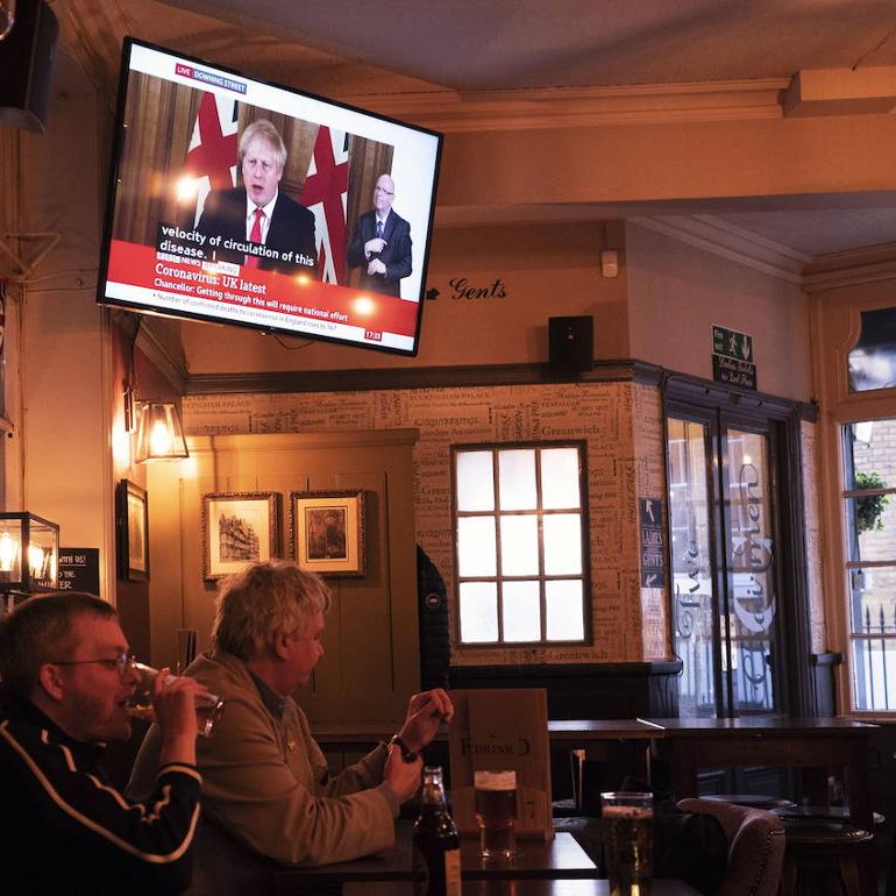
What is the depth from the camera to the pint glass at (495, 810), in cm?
294.5
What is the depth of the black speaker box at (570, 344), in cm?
815.6
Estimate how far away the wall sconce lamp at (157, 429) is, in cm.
630.5
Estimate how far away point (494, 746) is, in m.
3.26
